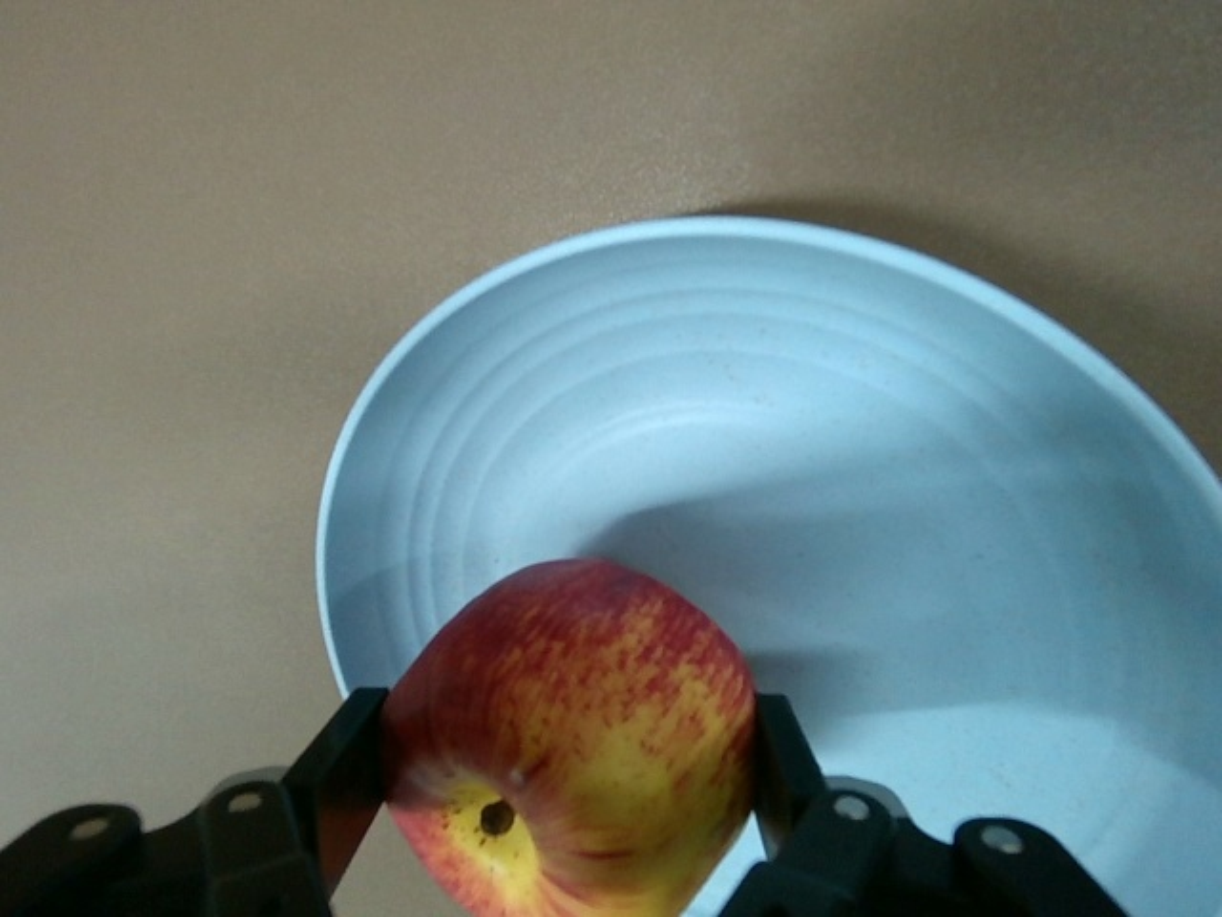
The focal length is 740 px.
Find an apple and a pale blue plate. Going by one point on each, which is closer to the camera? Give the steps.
Apple: pixel (569, 725), depth ≈ 11.7 cm
Pale blue plate: pixel (944, 524), depth ≈ 14.4 cm
Comparison: 11.7 < 14.4
Closer: apple
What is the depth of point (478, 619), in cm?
13.4
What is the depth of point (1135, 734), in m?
0.138
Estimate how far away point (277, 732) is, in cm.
25.9
